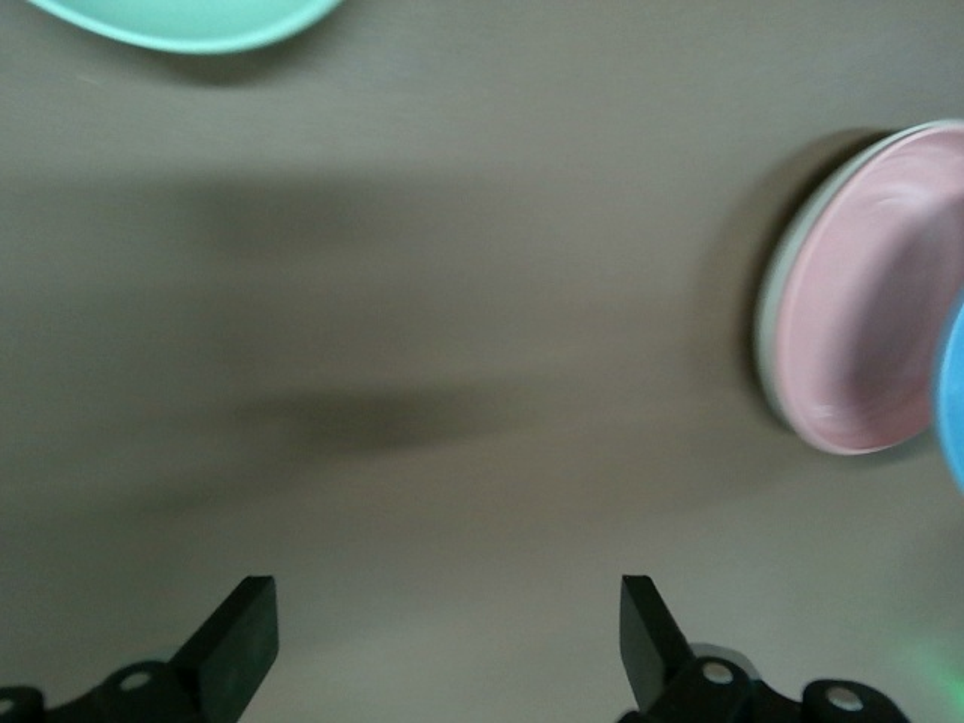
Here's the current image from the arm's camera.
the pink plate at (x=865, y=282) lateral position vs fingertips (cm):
right: 24.1
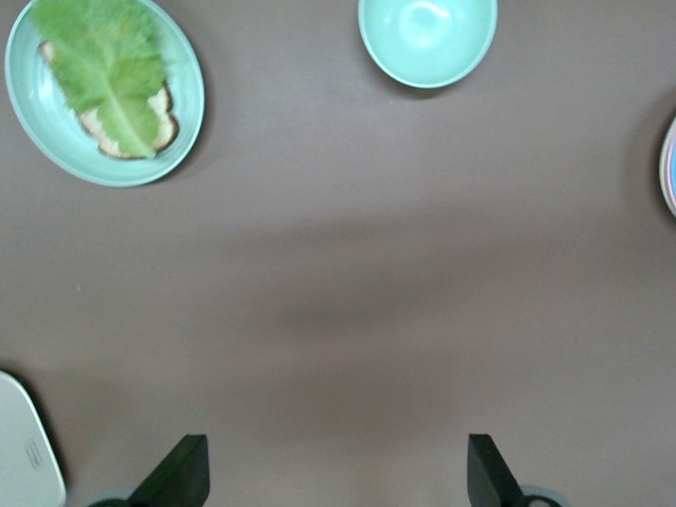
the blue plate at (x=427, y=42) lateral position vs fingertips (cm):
right: 7.5
